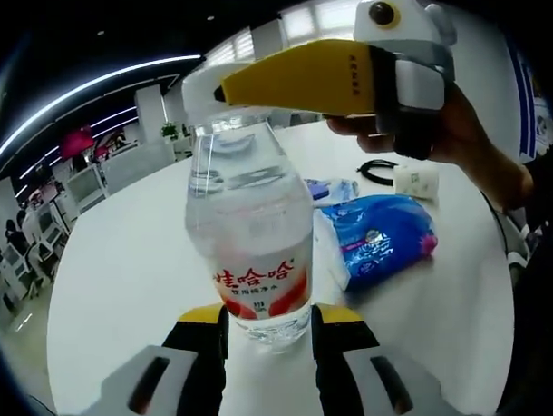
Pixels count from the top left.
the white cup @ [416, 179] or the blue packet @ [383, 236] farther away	The white cup
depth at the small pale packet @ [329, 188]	13.1 inches
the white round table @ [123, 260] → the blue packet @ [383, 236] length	15.0 inches
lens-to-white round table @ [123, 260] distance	9.6 inches
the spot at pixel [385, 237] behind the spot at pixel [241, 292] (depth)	3.7 inches
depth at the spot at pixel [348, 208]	7.5 inches
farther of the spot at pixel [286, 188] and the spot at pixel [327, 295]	The spot at pixel [327, 295]
